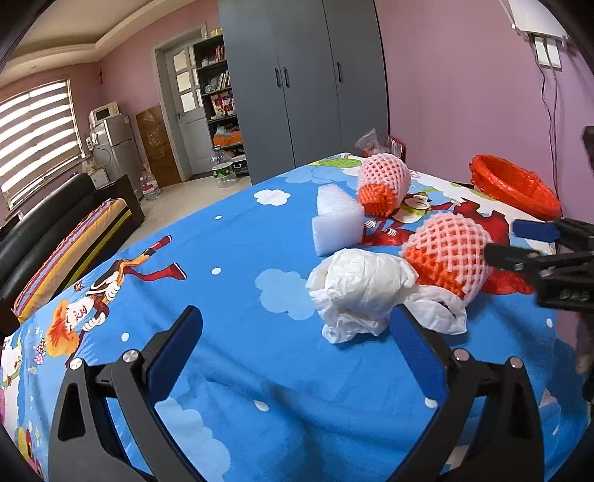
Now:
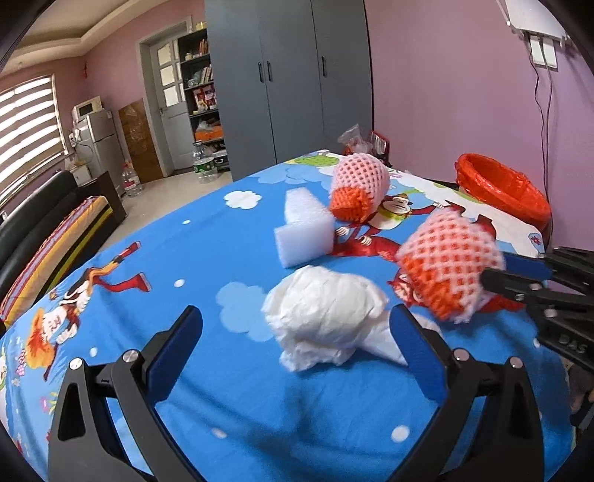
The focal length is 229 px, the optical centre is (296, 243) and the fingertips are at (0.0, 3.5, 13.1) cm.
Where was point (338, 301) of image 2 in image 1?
[378, 272]
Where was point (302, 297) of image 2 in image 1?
[345, 271]
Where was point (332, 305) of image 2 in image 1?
[373, 276]
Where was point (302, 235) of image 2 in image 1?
[334, 225]
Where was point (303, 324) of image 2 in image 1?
[349, 293]
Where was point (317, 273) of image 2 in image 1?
[356, 251]
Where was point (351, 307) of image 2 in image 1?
[389, 277]
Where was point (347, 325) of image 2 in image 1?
[386, 294]
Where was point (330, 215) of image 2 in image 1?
[360, 207]
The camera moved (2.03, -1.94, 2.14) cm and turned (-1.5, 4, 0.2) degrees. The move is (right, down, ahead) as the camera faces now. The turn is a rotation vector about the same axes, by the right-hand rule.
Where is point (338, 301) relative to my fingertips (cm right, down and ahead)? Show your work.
Same point in image 1: (378, 272)
Lens distortion: small
Corrected for the turn = (378, 272) rotated by (1.5, -4, -0.2) degrees = (360, 265)
Shift in y = 265 - 301 = -36 px
Pixels from centre = 265 - 243 = 22 px
Depth = (focal length * move down - pixels from centre * move ahead) / shift = (229 * (-1.94) - 22 * 2.14) / (-36) = (-444.26 - 47.08) / (-36) = -491.34 / (-36) = 13.6 cm
Right of the camera ≈ 2.6 cm
Down from the camera ≈ 3.6 cm
Offset = (right, down, depth) - fingertips = (2.6, 3.6, 13.6) - (0.0, 3.5, 13.1) = (2.6, 0.1, 0.5) cm
Between the fingers? maybe
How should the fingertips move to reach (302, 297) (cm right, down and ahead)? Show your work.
Same point in image 1: (345, 271)
Lens distortion: small
Corrected for the turn = (345, 271) rotated by (1.5, -4, -0.2) degrees = (328, 264)
Shift in y = 264 - 297 = -33 px
Pixels from centre = 264 - 243 = 21 px
Depth = (focal length * move down - pixels from centre * move ahead) / shift = (229 * (-1.94) - 21 * 2.14) / (-33) = (-444.26 - 44.94) / (-33) = -489.2 / (-33) = 14.8 cm
Right of the camera = (x - centre x) * depth / focal length = (302 - 296) * 14.8 / 229 = 0.4 cm
Down from the camera = (y - centre y) * depth / focal length = (297 - 243) * 14.8 / 229 = 3.5 cm
Offset = (right, down, depth) - fingertips = (0.4, 3.5, 14.8) - (0.0, 3.5, 13.1) = (0.4, 0.0, 1.7) cm
Between the fingers? no
